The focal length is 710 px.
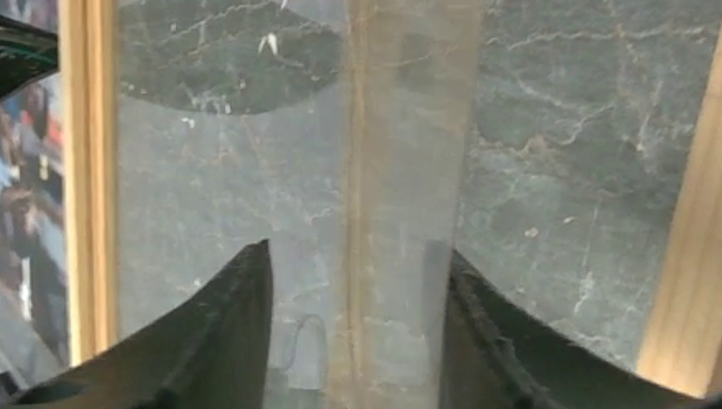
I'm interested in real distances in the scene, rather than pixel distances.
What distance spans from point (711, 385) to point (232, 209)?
0.657 ft

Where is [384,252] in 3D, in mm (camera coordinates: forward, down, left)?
(231, 15, -7)

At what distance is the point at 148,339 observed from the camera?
0.307ft

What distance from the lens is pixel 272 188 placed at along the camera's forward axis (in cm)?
27.2

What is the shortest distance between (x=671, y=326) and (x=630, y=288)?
23 mm

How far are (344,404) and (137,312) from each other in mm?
173

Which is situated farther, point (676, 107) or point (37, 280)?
point (37, 280)

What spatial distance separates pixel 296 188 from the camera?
26.1 centimetres

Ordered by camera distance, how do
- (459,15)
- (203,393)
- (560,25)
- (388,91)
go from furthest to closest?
(388,91)
(459,15)
(560,25)
(203,393)

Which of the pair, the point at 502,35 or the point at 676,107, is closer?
the point at 676,107

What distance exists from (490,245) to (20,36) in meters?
0.274

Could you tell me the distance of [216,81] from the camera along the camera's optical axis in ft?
0.954

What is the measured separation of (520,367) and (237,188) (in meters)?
0.221

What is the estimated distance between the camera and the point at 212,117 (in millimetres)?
297

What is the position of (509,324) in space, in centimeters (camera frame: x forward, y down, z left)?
(9.8, 1.6, -2.0)

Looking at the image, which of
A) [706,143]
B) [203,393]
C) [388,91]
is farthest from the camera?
[388,91]

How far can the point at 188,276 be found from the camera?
33.8cm

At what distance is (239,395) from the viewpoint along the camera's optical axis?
0.329 ft

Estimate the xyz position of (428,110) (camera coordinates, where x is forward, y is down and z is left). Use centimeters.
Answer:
(20.6, -2.7, -2.0)

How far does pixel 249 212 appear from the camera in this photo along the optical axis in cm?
28.7

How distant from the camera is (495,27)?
18.3 cm

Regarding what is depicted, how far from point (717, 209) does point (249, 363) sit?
9.2 centimetres

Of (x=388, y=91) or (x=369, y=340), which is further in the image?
(x=369, y=340)
